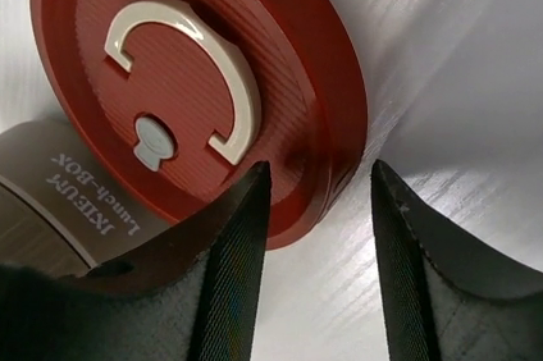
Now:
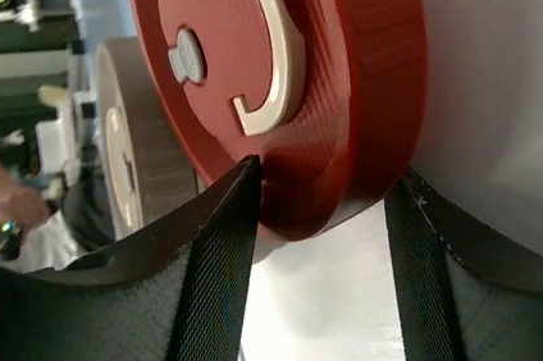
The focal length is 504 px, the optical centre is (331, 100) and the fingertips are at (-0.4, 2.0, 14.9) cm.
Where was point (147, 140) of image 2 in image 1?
[9, 250]
